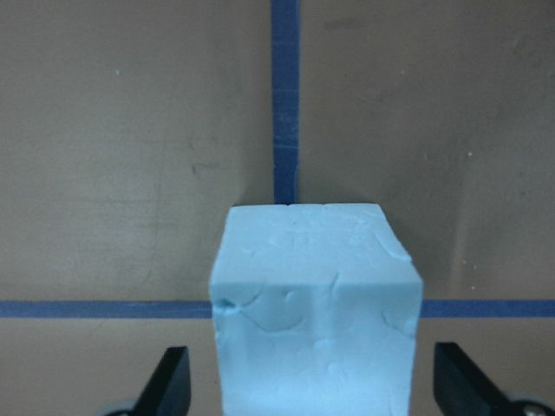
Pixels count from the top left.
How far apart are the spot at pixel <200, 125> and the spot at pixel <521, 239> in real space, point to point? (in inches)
5.6in
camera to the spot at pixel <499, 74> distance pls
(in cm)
14.5cm
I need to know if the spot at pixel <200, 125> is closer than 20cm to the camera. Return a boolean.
true
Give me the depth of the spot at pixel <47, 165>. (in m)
0.161m
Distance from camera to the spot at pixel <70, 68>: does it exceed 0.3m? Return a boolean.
false
